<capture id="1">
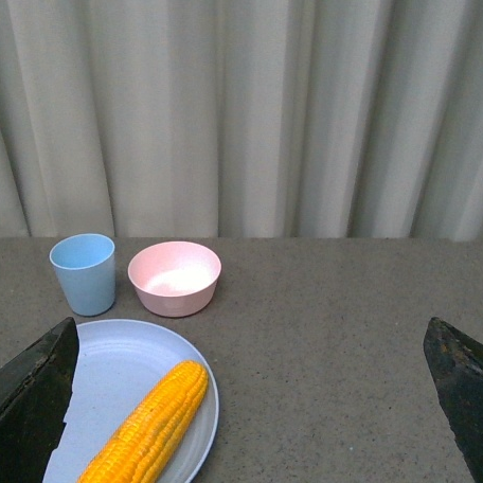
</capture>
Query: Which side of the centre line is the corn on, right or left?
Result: left
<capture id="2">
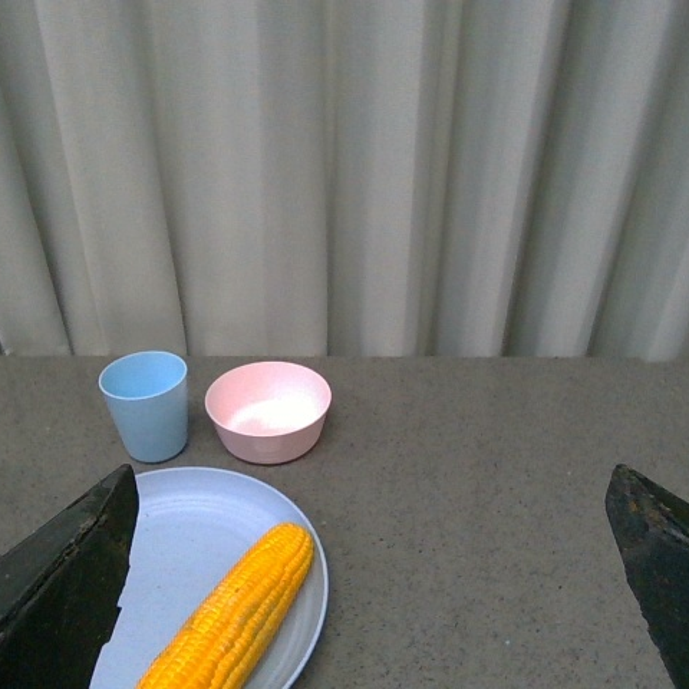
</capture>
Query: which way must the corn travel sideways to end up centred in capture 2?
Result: right
